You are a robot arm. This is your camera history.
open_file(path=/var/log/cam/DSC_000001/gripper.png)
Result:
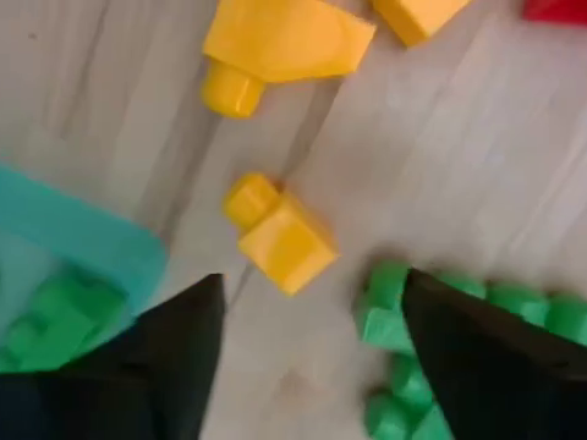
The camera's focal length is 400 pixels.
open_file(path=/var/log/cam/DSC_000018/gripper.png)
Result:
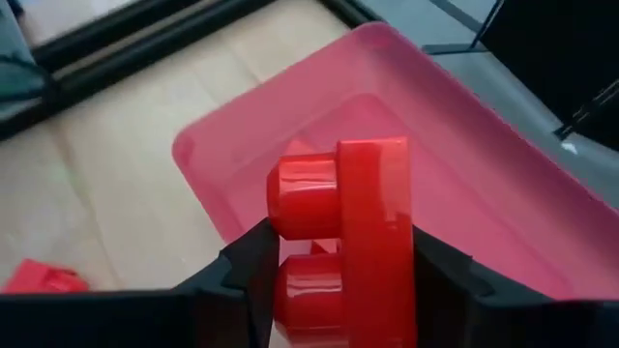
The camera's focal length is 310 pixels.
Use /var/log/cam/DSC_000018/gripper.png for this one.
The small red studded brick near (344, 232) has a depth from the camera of 3.1 inches.
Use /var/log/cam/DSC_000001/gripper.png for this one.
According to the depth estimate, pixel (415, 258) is 8.5 inches from the camera.
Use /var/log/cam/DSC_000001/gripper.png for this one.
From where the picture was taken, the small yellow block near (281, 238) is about 7.1 inches away.
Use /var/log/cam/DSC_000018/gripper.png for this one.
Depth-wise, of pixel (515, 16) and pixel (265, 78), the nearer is pixel (265, 78).
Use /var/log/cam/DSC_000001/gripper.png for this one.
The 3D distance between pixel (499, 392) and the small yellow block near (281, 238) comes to 4.8 inches.
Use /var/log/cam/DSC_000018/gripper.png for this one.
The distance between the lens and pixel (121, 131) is 11.6 inches.
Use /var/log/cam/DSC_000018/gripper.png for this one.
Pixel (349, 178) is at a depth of 3.2 inches.
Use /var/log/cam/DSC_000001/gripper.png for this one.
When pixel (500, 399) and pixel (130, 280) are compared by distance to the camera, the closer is pixel (500, 399).
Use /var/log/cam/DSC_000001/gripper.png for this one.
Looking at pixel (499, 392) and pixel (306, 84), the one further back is pixel (306, 84).
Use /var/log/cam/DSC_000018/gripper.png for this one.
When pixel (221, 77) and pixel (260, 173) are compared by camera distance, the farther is pixel (221, 77).
